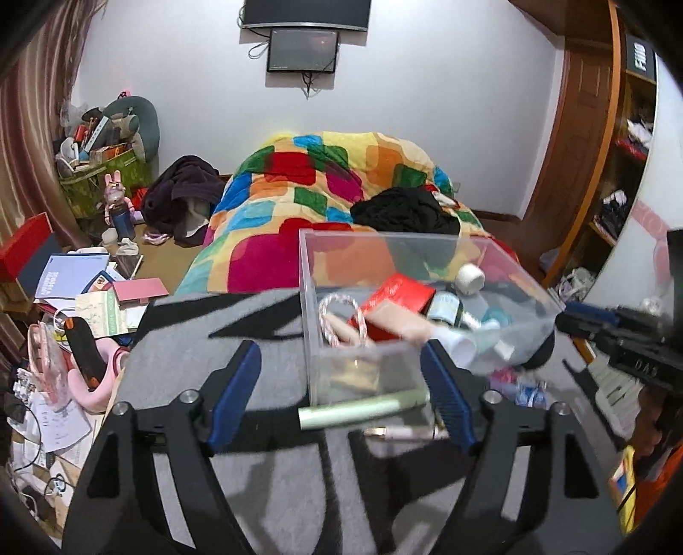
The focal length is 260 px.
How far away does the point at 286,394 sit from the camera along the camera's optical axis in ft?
0.64

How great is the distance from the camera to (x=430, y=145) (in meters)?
1.65

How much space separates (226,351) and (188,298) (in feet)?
0.36

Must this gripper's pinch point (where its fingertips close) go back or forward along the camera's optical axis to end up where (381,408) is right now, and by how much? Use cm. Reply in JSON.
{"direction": "forward", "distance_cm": 5.0}

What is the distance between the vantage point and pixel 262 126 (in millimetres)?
1402

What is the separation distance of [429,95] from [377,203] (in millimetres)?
1262

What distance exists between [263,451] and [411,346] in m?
0.13

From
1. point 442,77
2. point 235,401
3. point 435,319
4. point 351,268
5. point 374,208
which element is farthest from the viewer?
point 442,77

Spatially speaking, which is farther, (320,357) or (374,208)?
(374,208)

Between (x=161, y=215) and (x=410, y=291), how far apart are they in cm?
86.7

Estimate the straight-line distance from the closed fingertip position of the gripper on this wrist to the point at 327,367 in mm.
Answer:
32

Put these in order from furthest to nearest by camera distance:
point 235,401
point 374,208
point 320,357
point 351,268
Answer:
point 374,208
point 351,268
point 320,357
point 235,401

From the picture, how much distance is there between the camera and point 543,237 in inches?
70.13

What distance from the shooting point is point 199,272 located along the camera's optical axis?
0.44 meters

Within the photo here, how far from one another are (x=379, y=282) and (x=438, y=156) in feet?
5.84

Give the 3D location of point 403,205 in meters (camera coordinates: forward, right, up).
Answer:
(0.720, 0.175, 0.199)

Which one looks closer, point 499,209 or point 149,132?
point 149,132

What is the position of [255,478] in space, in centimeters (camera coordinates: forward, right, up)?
(13.2, -5.9, -13.8)

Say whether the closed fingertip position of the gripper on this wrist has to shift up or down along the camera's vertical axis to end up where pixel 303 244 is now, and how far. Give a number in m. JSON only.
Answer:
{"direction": "up", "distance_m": 0.064}

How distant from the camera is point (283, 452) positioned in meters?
0.15

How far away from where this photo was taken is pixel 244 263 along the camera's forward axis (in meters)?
0.43

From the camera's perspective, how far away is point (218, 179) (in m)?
0.83

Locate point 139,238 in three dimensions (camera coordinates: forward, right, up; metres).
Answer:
(0.780, -0.779, 0.142)

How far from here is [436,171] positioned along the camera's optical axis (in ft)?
3.11

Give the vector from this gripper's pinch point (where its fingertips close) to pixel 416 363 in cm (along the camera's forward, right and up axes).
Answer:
(4.3, 5.3, -2.7)

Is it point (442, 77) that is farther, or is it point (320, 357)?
point (442, 77)

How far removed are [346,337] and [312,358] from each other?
91 millimetres
